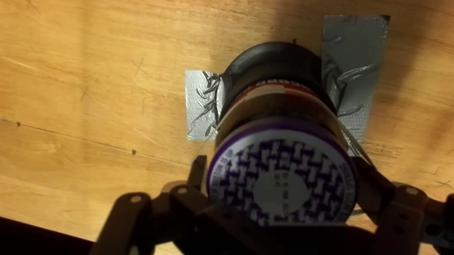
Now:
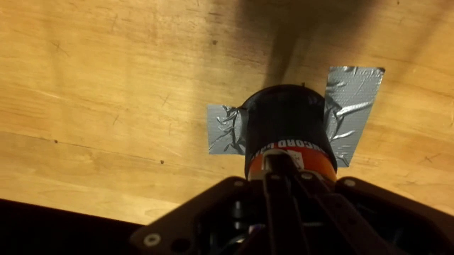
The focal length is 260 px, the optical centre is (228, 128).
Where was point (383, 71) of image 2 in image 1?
[387, 20]
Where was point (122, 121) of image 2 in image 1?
[91, 95]
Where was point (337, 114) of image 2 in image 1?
[338, 80]
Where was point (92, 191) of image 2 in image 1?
[53, 194]
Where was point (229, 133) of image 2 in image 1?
[211, 110]
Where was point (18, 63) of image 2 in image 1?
out of view
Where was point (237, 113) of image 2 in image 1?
[219, 82]
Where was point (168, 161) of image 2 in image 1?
[141, 151]
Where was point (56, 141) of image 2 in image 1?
[18, 124]
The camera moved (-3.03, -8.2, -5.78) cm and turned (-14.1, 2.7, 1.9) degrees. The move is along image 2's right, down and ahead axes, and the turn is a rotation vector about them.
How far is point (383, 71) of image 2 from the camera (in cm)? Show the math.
Match in image 1: (387, 20)
Lens distortion: small
Without the rotation = (387, 20) rotated by (14.1, -2.7, -1.9) degrees = (388, -67)
Disparity in y = -67 - 71 = -138 px
Pixels from centre = -67 - 128 = -195 px
Depth = (focal length * move down - pixels from centre * move ahead) / disparity = (260 * (-8.2) - (-195) * (-5.78)) / (-138) = (-2132 - 1127.1) / (-138) = -3259.1 / (-138) = 23.6 cm
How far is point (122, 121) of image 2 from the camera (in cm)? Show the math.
Match in image 1: (91, 95)
Lens distortion: small
Without the rotation = (91, 95) rotated by (14.1, -2.7, -1.9) degrees = (63, 30)
Disparity in y = 30 - 121 = -91 px
Pixels from centre = 30 - 128 = -98 px
Depth = (focal length * move down - pixels from centre * move ahead) / disparity = (260 * (-8.2) - (-98) * (-5.78)) / (-91) = (-2132 - 566.44) / (-91) = -2698.44 / (-91) = 29.7 cm
